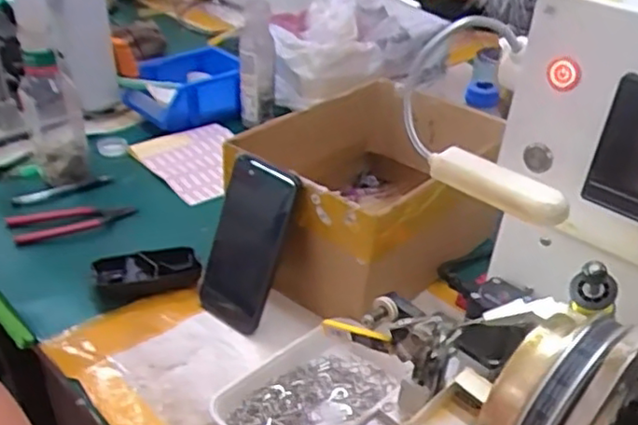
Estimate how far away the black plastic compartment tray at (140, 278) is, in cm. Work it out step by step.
Edges: (94, 284), (201, 266)
True size across the view ≈ 11.1 cm
Size in pixels = √((201 − 94)² + (284 − 266)²) = 109 px
Focal length ≈ 650 px
Depth = focal length × true size ÷ size in pixels = 650 × 11.1 ÷ 109 = 66.2 cm
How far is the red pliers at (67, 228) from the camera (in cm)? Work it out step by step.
Edges: (13, 239), (135, 208)
True size across the view ≈ 14.5 cm
Size in pixels = √((135 − 13)² + (239 − 208)²) = 126 px
Depth = focal length × true size ÷ size in pixels = 650 × 14.5 ÷ 126 = 74.8 cm
